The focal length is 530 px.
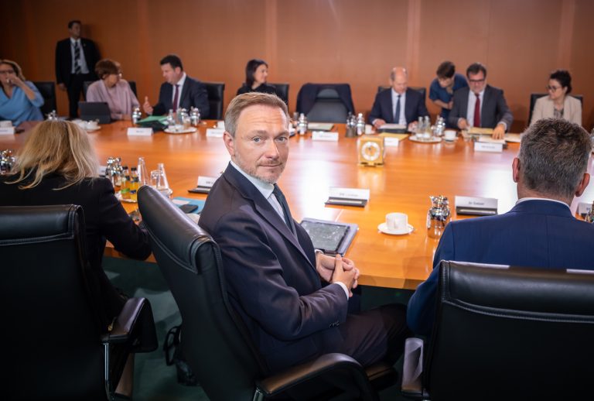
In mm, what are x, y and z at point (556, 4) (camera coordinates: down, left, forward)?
(-2437, -3225, 6633)

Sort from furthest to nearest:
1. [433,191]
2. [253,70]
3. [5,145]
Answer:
[253,70] > [5,145] > [433,191]

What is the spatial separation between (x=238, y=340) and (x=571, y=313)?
715mm

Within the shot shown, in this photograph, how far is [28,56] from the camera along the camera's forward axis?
352 inches

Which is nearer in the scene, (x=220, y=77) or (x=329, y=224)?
(x=329, y=224)

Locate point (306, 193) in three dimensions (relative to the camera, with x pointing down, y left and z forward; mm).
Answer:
(-35, -51, 2803)

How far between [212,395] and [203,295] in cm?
38

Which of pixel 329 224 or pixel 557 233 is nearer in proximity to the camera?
pixel 557 233

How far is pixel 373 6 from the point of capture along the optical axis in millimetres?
7219

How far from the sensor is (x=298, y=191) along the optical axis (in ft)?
9.32

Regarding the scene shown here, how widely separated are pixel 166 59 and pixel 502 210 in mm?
4015

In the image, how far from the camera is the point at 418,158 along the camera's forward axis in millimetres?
3619

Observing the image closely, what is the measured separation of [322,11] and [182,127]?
12.0ft

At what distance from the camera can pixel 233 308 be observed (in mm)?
1340

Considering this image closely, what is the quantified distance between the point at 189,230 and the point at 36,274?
0.51 metres

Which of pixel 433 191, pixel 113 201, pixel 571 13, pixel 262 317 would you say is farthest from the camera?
pixel 571 13

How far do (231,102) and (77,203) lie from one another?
0.67m

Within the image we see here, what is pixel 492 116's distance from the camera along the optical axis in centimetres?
507

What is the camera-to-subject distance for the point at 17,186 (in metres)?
1.93

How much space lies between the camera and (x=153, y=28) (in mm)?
8195

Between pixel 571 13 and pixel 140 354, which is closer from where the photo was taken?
pixel 140 354

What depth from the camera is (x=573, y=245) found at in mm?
1418

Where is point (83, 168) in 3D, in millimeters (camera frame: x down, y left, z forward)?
(-119, 796, 1986)
